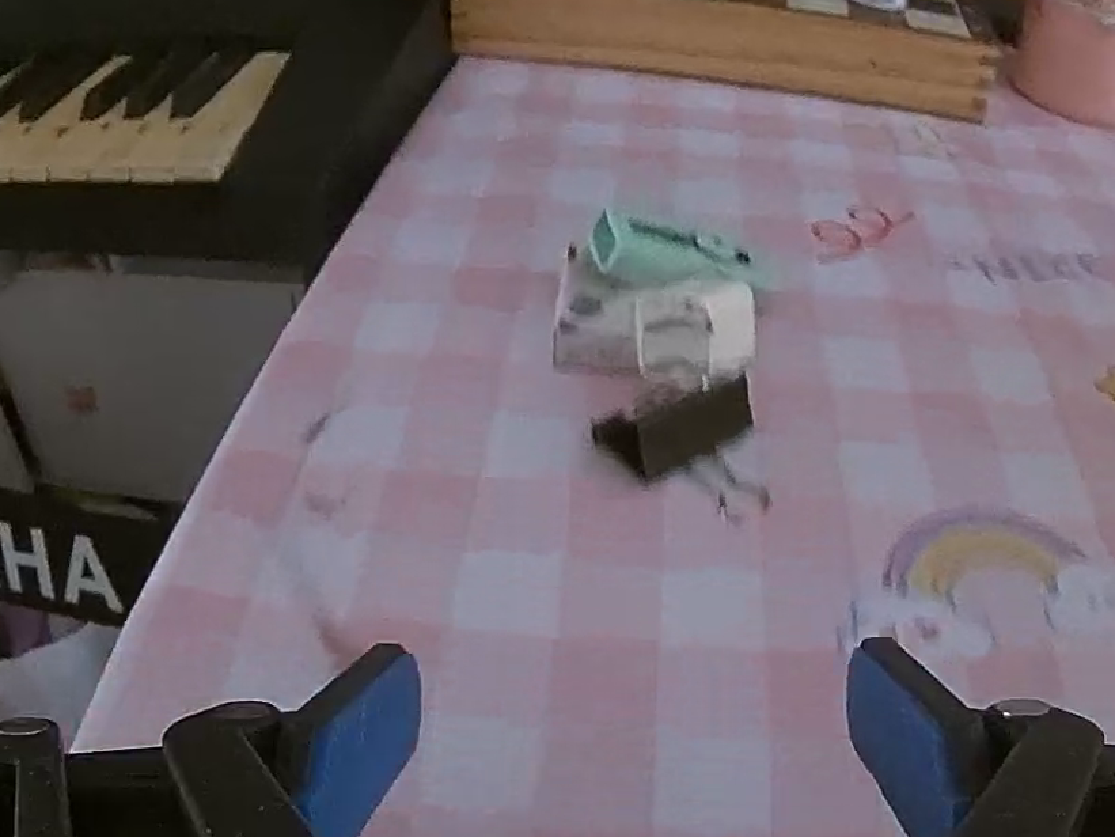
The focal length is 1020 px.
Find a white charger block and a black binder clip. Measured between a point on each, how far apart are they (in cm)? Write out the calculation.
White charger block: pixel (700, 324), depth ≈ 29.5 cm
Black binder clip: pixel (677, 427), depth ≈ 28.1 cm
Difference in the image plane ≈ 3.1 cm
Depth difference = 29.5 - 28.1 = 1.4 cm
Distance = √(difference in the image plane² + depth difference²) = √(3.1² + 1.4²) = 3.4 cm
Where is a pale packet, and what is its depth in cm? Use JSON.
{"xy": [588, 328], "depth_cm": 31.0}
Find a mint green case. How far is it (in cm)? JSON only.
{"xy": [666, 242], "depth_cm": 32.2}
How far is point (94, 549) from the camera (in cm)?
72.1
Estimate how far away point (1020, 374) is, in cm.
33.3
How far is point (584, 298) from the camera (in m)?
0.322
